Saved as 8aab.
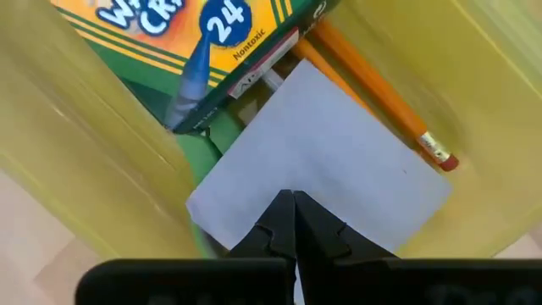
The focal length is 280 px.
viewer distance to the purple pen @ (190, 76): 81 mm
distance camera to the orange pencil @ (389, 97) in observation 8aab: 106 mm
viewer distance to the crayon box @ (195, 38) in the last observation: 80 mm
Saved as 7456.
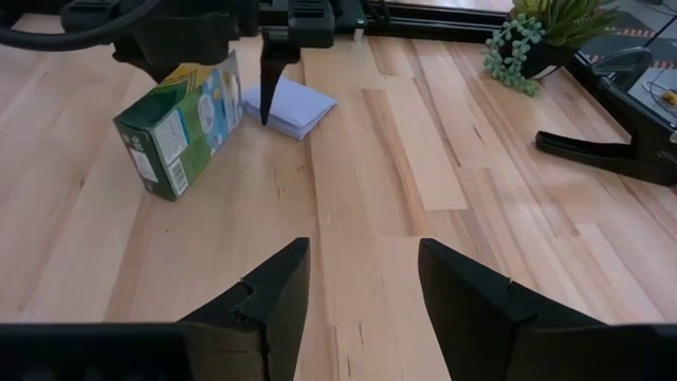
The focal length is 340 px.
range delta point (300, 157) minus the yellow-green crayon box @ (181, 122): 71 mm
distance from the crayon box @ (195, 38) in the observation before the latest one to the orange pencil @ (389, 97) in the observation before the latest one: 74 mm
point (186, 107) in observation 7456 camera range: 243 mm
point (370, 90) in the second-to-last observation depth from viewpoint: 108 mm
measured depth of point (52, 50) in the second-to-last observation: 124 mm
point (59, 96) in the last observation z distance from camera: 326 mm
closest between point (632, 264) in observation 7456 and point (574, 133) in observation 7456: point (632, 264) in observation 7456
